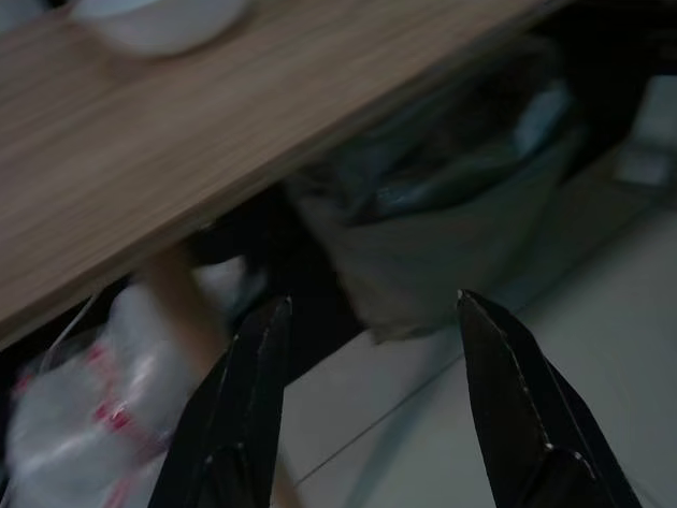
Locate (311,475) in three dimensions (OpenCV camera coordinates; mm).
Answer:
(-51, 411, 810)

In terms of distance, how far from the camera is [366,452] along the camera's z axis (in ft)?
2.684

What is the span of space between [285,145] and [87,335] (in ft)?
2.906

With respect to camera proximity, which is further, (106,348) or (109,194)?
(106,348)

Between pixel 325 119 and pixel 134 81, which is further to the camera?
pixel 134 81

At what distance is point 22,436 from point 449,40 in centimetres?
91.7

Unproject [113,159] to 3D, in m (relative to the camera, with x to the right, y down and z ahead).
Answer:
(-0.135, -0.057, 0.261)

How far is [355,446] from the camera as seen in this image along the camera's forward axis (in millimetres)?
831

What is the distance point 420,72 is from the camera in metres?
0.244

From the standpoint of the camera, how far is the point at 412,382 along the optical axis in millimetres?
888

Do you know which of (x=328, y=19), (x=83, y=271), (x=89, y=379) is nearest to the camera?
(x=83, y=271)

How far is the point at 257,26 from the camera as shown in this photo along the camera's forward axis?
14.06 inches

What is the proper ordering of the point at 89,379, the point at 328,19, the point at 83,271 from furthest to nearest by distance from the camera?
the point at 89,379 > the point at 328,19 > the point at 83,271

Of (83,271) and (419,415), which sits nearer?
(83,271)

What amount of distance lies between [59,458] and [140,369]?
19.0 centimetres

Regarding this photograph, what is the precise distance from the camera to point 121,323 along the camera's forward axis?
0.847 metres

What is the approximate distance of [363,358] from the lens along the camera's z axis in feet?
3.126

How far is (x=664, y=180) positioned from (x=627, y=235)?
190mm

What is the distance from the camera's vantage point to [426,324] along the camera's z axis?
2.854 ft

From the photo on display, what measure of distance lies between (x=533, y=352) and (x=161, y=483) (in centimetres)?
6.6

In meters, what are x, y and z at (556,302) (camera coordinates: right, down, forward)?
(0.445, 0.099, 0.890)

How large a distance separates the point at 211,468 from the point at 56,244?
7.38 inches

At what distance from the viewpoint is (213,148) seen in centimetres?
23.9
